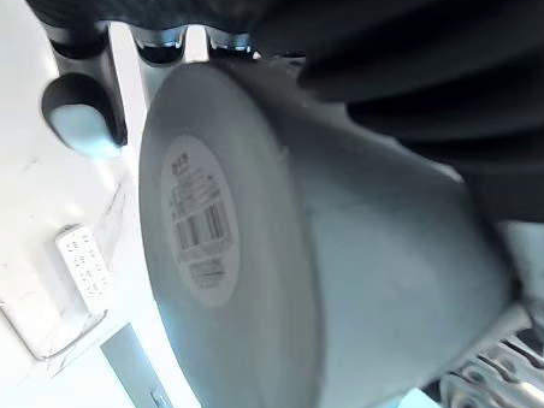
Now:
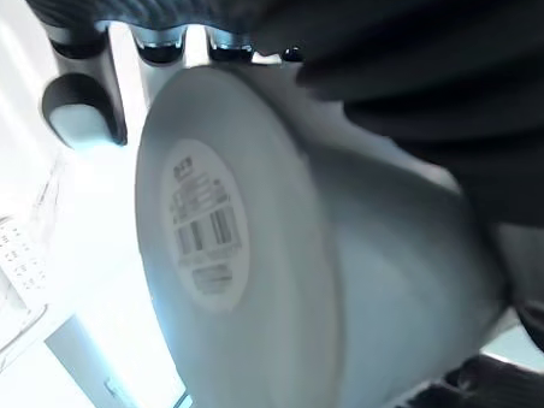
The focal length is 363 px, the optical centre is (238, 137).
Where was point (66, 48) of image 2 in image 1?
on the gripper
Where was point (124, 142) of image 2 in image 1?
on the gripper
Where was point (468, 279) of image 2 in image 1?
moved
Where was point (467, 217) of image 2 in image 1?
on the gripper
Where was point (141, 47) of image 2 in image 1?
on the gripper
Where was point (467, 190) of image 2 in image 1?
on the gripper
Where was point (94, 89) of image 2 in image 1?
on the gripper
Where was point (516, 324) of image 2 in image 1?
on the gripper
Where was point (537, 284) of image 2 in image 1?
on the gripper
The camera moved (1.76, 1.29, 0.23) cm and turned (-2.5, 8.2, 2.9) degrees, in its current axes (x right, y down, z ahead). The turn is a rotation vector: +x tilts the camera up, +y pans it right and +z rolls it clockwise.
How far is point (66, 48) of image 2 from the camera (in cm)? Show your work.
Match in image 1: it moves with the camera, so can't triangulate
Estimated depth: about 10.4 cm
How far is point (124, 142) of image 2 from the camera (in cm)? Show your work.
Match in image 1: it moves with the camera, so can't triangulate
Estimated depth: about 12.4 cm
